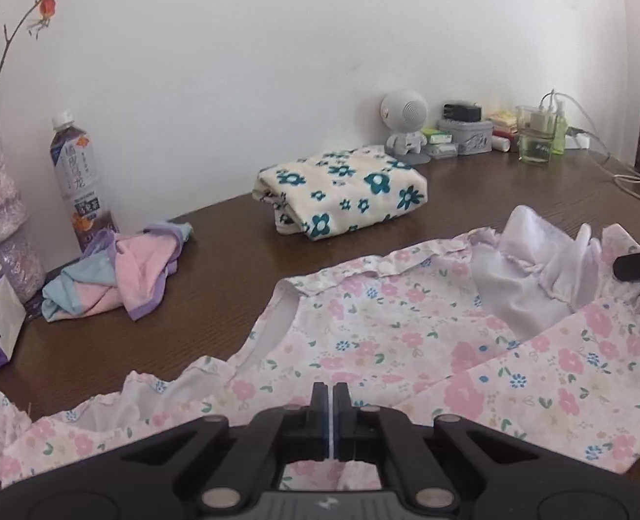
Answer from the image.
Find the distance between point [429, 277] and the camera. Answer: Roughly 298 mm
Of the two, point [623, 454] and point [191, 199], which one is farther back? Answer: Point [191, 199]
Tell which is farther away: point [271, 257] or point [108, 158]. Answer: Point [108, 158]
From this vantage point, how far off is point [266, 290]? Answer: Roughly 321 mm
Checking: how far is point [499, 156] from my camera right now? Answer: Roughly 648 mm
